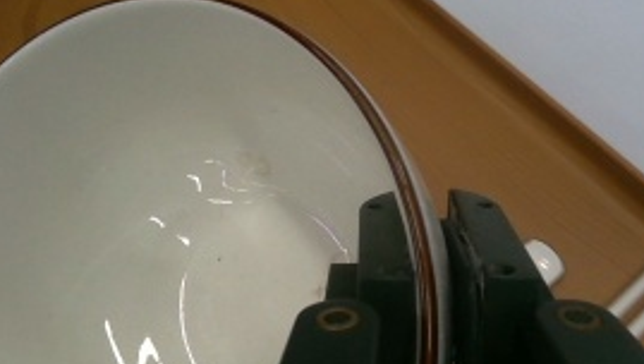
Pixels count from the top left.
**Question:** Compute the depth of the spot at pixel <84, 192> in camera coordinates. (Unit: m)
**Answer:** 0.176 meters

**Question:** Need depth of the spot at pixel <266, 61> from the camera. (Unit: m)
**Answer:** 0.122 meters

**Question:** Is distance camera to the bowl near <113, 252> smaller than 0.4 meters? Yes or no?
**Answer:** Yes

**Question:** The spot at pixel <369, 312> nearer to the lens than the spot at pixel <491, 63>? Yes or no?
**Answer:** Yes

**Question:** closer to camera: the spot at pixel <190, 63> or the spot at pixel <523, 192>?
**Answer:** The spot at pixel <190, 63>

